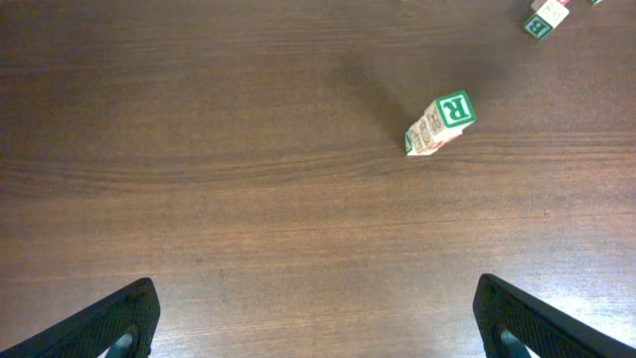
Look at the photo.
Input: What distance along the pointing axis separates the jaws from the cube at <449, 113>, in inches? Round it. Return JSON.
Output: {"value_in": 8}
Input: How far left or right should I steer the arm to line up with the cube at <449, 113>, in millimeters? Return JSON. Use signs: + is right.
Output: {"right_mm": 117}
